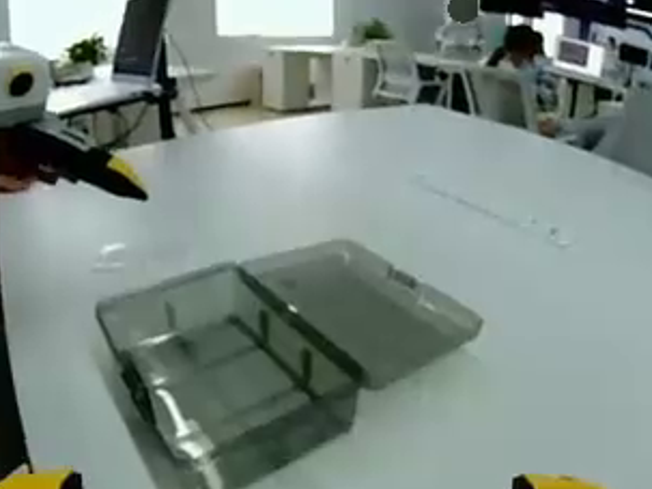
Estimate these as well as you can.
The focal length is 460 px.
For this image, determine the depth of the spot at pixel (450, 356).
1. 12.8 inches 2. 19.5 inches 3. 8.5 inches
1

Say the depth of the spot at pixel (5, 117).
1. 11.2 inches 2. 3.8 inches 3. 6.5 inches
1

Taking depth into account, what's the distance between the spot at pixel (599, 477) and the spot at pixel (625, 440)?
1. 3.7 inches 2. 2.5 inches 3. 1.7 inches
3

